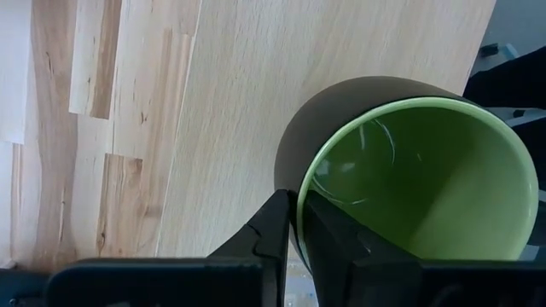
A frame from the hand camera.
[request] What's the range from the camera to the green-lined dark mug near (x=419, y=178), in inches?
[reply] ~5.9 inches
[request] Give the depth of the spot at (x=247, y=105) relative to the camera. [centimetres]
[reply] ~19.1 centimetres
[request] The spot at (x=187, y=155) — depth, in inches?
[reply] ~7.6 inches
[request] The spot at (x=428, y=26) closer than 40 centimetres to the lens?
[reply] Yes
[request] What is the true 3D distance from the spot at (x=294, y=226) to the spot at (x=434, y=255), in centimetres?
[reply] ~7.9 centimetres
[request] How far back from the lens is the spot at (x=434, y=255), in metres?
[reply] ~0.130 metres
